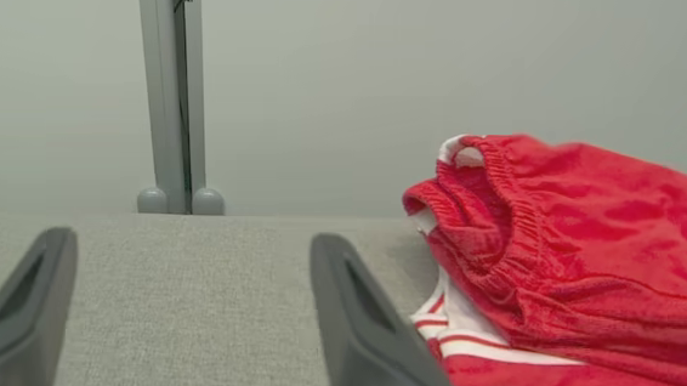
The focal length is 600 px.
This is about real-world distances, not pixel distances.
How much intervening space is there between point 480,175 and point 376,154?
35.3 centimetres

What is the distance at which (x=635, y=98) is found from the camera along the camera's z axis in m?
0.724

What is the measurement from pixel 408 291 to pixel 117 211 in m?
0.489

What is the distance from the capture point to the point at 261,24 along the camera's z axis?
2.106 feet

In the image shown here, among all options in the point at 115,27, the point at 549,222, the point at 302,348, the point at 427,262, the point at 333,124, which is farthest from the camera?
the point at 333,124

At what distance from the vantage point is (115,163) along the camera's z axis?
2.279 feet

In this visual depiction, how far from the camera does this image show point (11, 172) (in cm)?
68.4

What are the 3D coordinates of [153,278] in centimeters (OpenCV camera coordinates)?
(-11.3, 5.1, 34.3)

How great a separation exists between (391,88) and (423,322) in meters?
0.415

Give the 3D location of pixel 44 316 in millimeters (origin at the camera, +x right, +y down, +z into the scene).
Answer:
(-42, 18, 78)

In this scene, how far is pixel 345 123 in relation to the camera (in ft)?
2.308

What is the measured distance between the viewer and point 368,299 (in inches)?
3.66

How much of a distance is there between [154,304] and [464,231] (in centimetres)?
17.0

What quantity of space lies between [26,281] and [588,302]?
27.4cm

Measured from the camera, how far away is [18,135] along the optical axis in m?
0.664

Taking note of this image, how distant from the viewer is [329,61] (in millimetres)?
670

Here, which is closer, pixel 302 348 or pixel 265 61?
pixel 302 348

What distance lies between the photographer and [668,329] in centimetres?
30.2

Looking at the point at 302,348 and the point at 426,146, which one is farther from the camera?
the point at 426,146

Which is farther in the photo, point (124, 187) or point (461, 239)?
point (124, 187)

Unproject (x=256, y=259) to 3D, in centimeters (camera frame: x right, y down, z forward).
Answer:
(-5.6, 4.1, 37.9)

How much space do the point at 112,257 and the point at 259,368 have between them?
143 millimetres

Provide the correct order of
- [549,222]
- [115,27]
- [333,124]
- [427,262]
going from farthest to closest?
[333,124]
[115,27]
[427,262]
[549,222]
